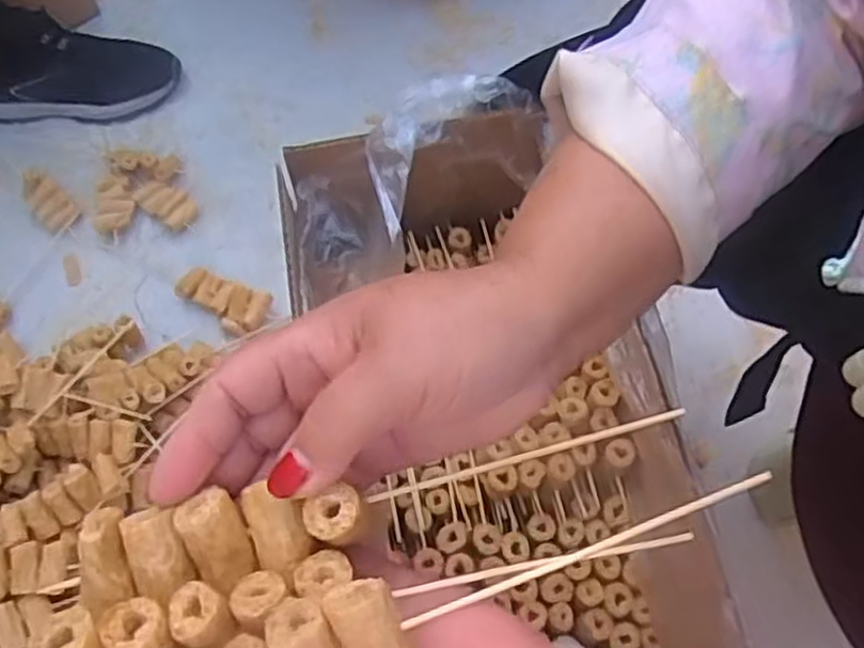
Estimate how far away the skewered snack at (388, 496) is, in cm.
26.6
